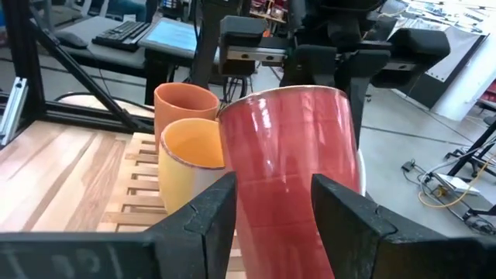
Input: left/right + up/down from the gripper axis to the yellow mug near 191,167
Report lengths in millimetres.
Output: 63 mm left and 44 mm down
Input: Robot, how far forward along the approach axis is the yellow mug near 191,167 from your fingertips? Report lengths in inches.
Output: Roughly 4.0 in
